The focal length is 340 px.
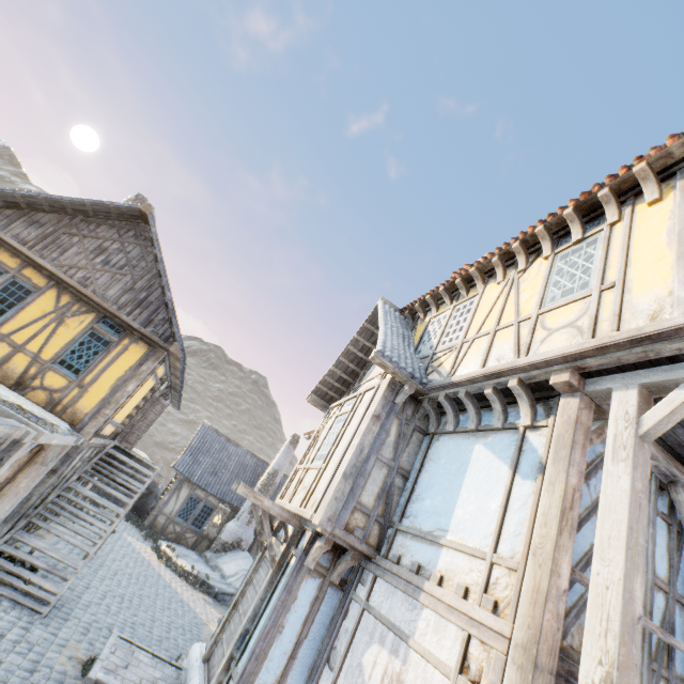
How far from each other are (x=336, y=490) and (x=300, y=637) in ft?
7.40

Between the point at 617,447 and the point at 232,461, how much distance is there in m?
21.2

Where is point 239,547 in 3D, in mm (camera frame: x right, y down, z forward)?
(-5321, 10725, 17828)

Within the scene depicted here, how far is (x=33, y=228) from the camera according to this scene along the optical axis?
924 centimetres

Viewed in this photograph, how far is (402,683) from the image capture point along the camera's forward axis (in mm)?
3977

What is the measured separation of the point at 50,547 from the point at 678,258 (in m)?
12.8

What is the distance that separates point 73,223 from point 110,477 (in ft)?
24.8

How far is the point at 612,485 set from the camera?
10.8 feet

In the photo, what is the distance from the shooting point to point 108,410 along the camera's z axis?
9.05m

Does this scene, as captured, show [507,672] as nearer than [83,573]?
Yes

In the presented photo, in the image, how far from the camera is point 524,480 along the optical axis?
4.33m

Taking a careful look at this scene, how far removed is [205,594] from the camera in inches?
547

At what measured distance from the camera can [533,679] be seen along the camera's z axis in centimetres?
287

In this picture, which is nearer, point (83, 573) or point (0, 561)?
point (0, 561)

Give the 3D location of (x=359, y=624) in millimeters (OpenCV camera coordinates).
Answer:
(262, 4197, 5078)

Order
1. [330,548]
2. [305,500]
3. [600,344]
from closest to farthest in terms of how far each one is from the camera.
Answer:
[600,344] → [330,548] → [305,500]

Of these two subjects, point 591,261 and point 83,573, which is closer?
point 591,261

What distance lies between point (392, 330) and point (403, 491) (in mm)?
3680

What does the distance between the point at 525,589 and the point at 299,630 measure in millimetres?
3930

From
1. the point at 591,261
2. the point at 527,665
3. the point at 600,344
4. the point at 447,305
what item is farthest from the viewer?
the point at 447,305

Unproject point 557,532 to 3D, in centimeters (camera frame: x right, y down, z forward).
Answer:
(216, 191, 342)

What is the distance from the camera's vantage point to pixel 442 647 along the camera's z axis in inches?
152

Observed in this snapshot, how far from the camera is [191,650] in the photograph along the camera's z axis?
7.14 metres
